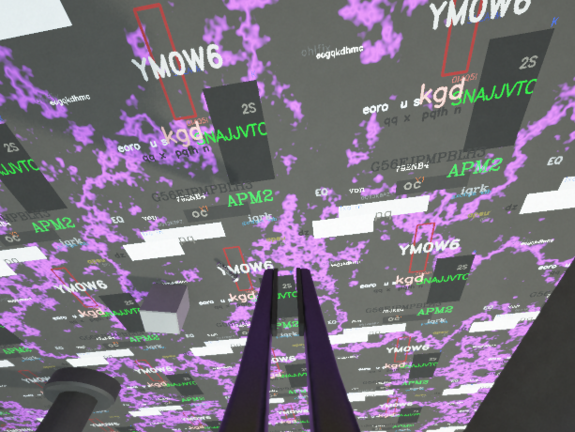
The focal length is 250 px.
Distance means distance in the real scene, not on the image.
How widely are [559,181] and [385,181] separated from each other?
5.17 inches

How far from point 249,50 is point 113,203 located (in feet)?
0.500

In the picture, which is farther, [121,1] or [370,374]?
[370,374]

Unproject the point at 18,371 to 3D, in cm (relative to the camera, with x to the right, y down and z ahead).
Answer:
(-36.4, 21.0, 34.1)

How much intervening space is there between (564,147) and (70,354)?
1.754 feet

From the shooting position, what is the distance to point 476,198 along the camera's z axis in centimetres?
20.0

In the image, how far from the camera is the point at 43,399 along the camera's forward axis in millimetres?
389

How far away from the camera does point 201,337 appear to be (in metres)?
0.301

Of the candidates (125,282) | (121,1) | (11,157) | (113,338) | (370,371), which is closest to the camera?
(121,1)

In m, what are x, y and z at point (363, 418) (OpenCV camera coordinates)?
(0.131, 0.348, 0.439)

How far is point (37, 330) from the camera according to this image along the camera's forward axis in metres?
0.289

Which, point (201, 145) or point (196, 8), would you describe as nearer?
point (196, 8)

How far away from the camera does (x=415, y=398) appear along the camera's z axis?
0.398 metres

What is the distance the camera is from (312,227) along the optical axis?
0.214m

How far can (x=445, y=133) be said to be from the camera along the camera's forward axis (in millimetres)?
172

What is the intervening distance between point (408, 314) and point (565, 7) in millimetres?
262

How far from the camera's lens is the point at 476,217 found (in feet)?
0.689
